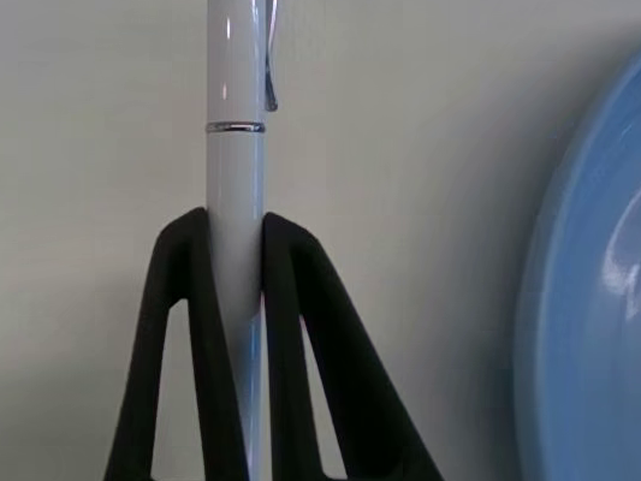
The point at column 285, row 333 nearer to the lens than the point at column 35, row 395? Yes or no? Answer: yes
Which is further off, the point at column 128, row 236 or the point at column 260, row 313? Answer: the point at column 128, row 236
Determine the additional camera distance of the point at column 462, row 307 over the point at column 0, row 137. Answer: 3.2cm
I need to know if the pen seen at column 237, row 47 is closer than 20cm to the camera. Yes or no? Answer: yes
